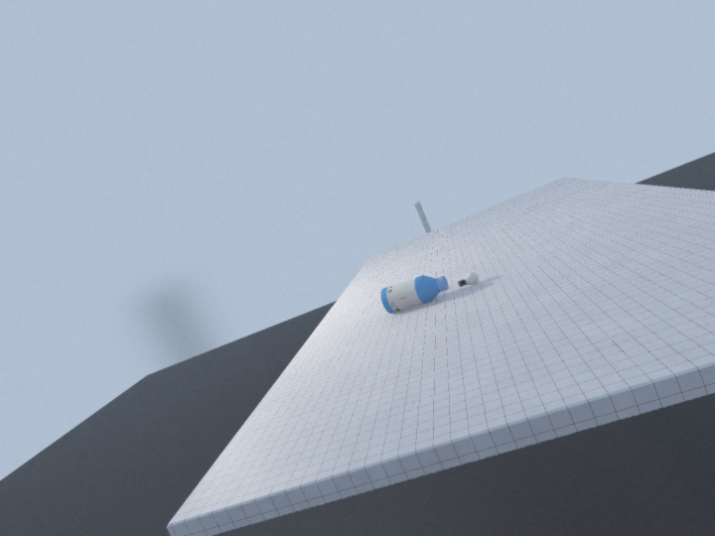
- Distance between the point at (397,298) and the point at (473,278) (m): 0.165 metres
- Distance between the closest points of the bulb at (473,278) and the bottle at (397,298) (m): 0.020 metres
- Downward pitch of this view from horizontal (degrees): 7 deg
